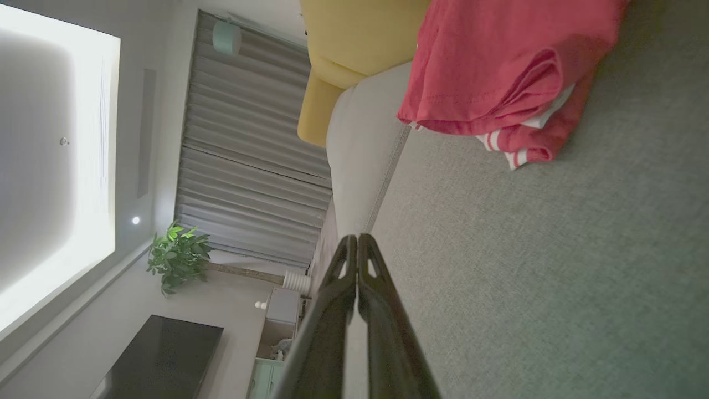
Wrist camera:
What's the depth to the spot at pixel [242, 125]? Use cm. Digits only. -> 339.2
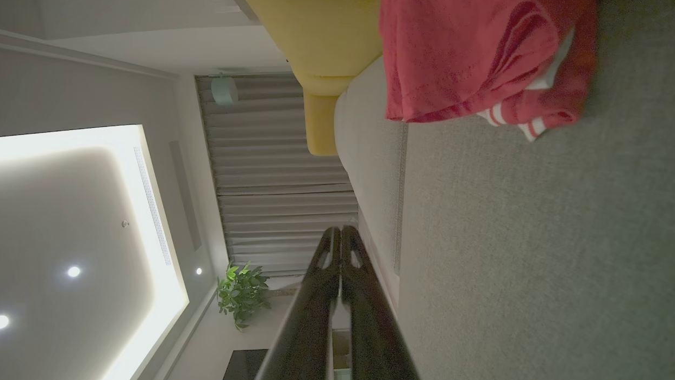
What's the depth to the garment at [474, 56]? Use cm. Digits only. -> 14.6
